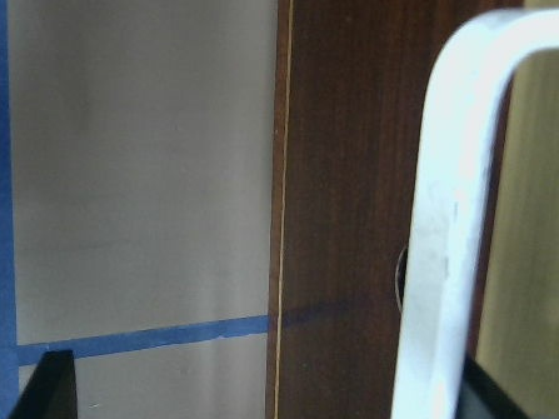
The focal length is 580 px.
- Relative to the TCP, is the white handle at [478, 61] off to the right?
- Yes
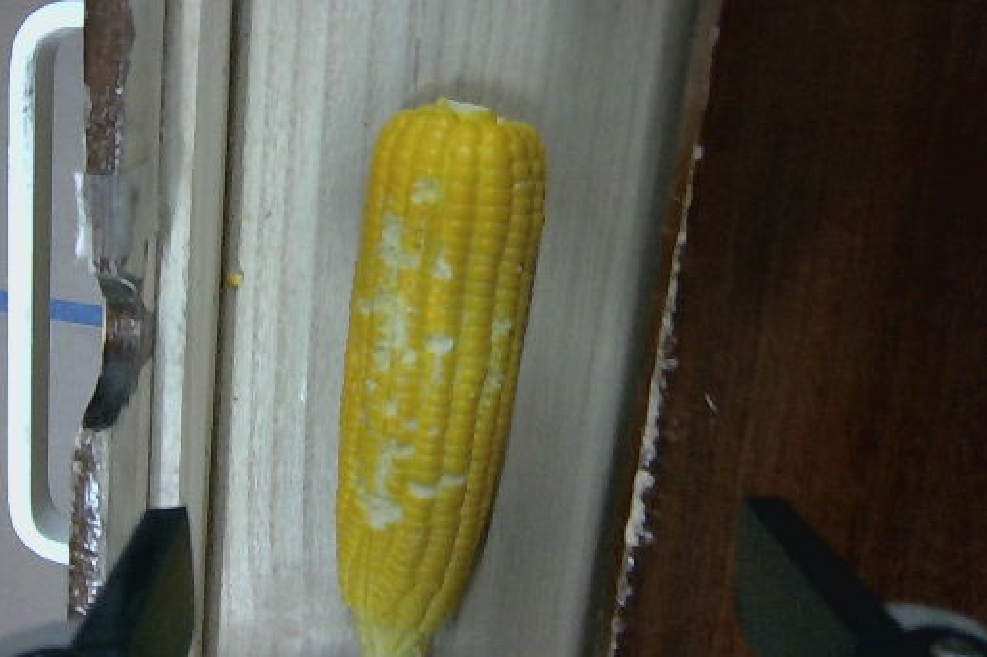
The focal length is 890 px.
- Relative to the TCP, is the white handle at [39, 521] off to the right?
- No
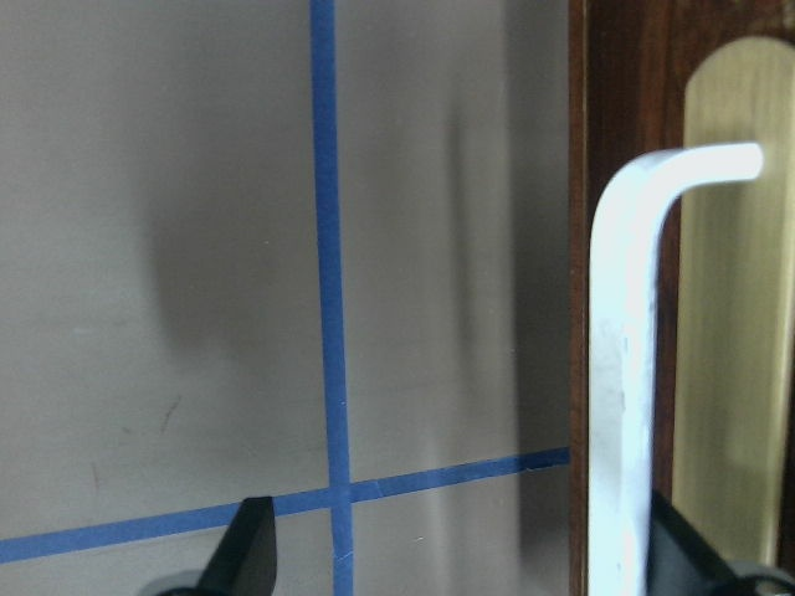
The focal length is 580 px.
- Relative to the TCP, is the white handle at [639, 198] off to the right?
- Yes
